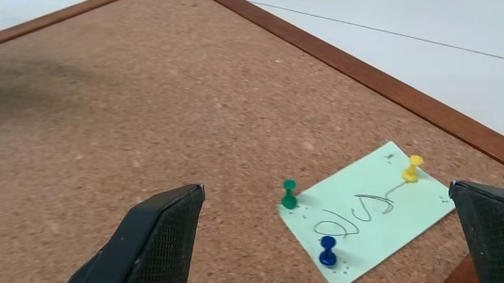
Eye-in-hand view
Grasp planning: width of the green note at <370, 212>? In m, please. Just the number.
0.050

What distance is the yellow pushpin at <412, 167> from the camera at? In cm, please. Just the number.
17.8

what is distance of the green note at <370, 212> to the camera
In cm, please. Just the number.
17.3

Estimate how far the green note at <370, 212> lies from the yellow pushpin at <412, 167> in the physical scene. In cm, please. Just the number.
3.1

